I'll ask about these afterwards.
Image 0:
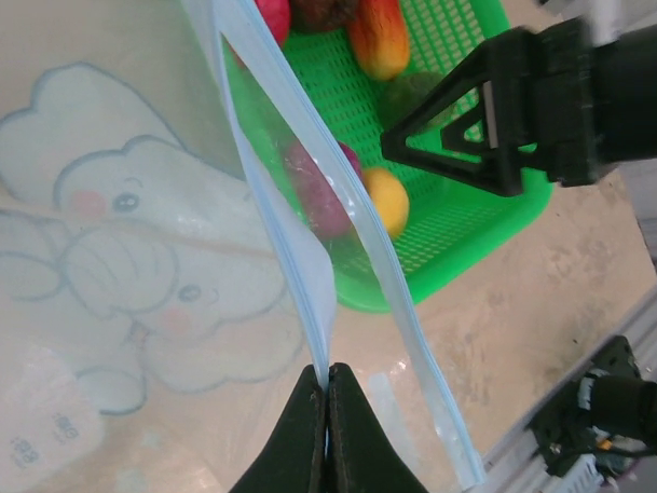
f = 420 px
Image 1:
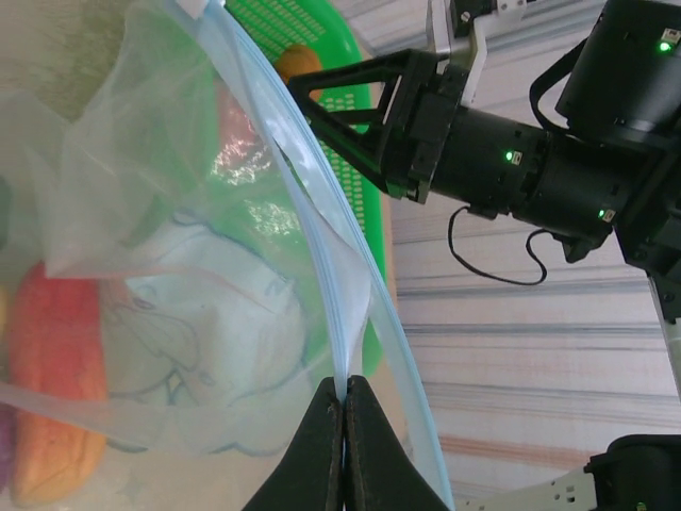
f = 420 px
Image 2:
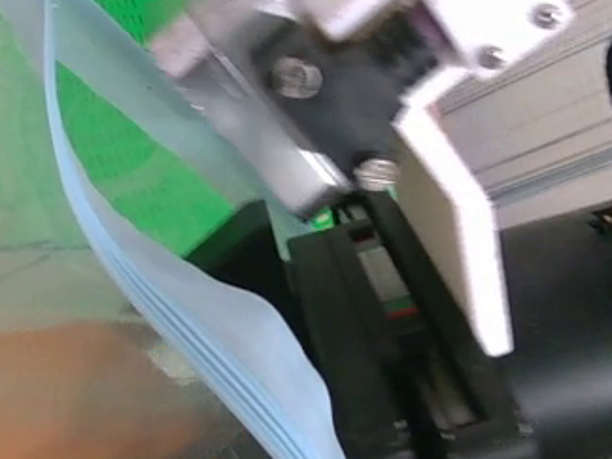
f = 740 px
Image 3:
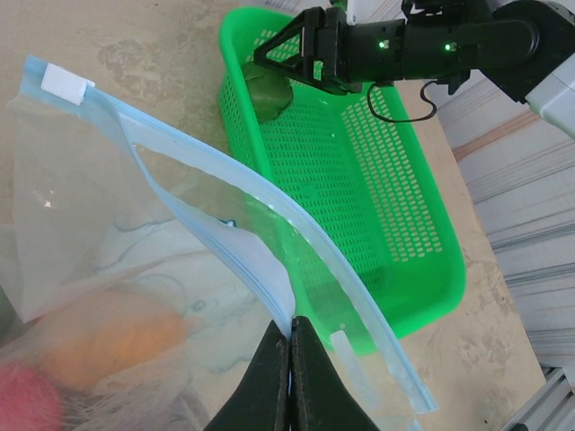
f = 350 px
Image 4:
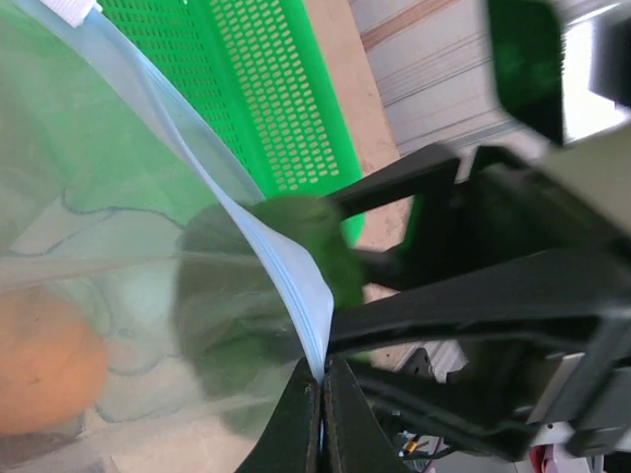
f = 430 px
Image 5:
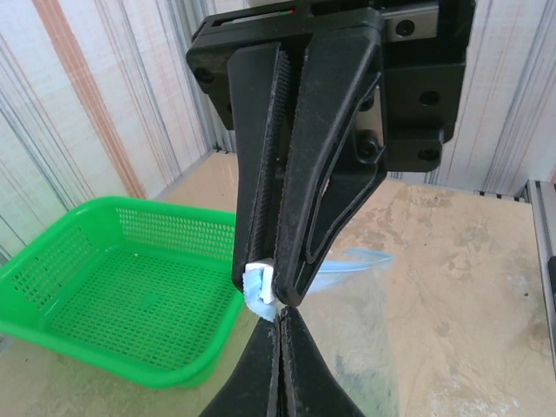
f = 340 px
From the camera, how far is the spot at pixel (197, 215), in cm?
54.7 cm
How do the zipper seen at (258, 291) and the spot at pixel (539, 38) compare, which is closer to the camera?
the zipper seen at (258, 291)
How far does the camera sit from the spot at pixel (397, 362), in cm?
42.5 cm
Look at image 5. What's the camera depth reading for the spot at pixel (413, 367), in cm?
41.9 cm
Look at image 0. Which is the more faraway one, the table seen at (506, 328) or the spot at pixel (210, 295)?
the table seen at (506, 328)
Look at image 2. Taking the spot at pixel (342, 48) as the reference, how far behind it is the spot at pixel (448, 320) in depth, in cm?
2.8 cm
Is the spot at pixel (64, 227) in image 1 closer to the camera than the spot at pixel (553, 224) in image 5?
yep
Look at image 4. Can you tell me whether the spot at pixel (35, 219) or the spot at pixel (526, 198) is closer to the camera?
the spot at pixel (526, 198)
